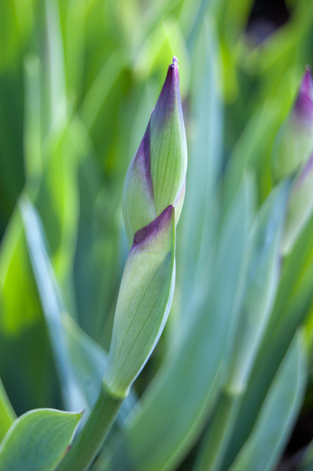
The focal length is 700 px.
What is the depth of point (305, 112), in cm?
23.4
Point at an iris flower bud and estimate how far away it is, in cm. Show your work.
Location: (148, 238)
Edges: (122, 396), (176, 59)
Span in pixels = √((176 - 122)² + (396 - 59)²) = 341 px
Actual span ≈ 9.0 cm
Distance = focal length · actual span / span in pixels = 700 · 9.0 / 341 = 18.5 cm
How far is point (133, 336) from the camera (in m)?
0.191
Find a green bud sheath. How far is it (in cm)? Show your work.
Location: (157, 161)
Edges: (130, 246), (175, 58)
Span in pixels = √((175 - 130)² + (246 - 58)²) = 193 px
Actual span ≈ 5.0 cm
Distance = focal length · actual span / span in pixels = 700 · 5.0 / 193 = 18.1 cm
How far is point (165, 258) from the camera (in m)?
0.184
